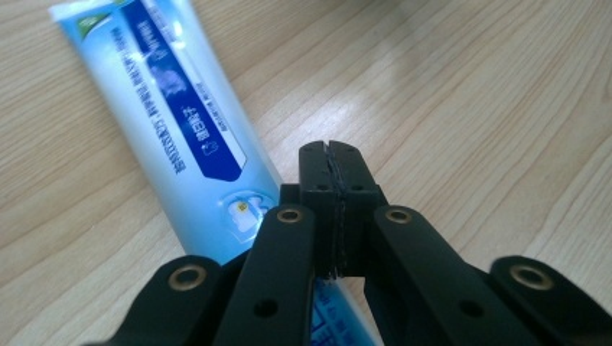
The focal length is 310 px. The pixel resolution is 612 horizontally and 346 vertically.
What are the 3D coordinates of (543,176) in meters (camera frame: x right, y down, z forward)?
(0.108, 0.002, 0.142)

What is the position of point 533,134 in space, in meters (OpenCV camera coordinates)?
(0.109, -0.018, 0.149)

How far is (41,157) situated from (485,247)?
0.185 m

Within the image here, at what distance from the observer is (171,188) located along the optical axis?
0.365 ft

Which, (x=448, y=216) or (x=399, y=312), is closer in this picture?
(x=399, y=312)

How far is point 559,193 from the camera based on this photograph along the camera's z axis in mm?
140

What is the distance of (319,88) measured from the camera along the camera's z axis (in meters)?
0.147

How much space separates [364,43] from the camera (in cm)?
15.8

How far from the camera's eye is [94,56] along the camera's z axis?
0.401ft

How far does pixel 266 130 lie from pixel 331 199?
0.216 feet

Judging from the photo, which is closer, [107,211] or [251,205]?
[251,205]

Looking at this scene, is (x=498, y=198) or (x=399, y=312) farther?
(x=498, y=198)

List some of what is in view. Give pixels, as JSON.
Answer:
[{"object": "toothpaste tube", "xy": [173, 123]}]

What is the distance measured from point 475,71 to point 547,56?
4.4cm

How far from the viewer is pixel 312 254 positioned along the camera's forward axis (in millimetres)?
64

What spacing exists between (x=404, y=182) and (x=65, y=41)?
0.167 meters

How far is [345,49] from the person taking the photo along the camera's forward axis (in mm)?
156

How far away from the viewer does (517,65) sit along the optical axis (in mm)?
162
